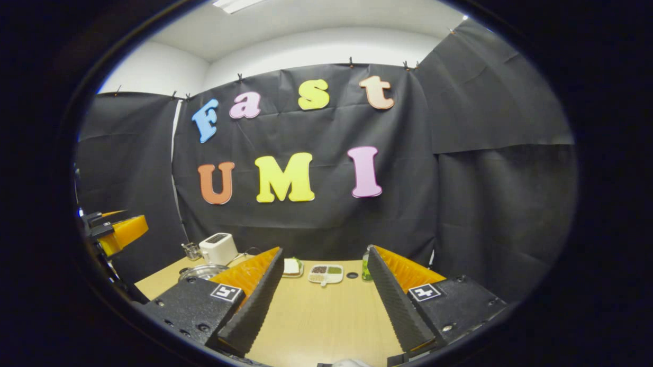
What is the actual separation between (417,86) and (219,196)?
5.255ft

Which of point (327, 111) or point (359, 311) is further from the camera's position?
point (327, 111)

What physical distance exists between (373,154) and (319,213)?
496 millimetres

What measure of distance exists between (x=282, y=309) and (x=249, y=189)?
80.6 cm

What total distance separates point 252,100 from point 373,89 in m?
0.844

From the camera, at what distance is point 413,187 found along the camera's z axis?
35.96 inches

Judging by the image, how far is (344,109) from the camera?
37.61 inches

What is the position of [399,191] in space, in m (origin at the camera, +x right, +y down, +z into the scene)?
(0.426, 0.050, 0.927)

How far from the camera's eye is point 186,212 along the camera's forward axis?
94.1cm

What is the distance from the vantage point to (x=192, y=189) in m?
0.969

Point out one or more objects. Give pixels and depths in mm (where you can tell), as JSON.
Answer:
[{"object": "green bottle", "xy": [365, 269]}, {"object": "divided dish", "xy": [326, 274], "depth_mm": 697}, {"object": "sandwich plate", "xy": [292, 266], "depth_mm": 735}, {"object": "toaster", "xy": [218, 248], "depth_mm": 715}]

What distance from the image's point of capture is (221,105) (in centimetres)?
100.7

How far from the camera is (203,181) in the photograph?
964mm

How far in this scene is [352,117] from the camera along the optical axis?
3.106 ft

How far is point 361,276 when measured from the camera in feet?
2.085

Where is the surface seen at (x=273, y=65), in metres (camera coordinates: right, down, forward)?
(-0.424, -1.100, 1.026)

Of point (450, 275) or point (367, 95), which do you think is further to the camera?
point (367, 95)
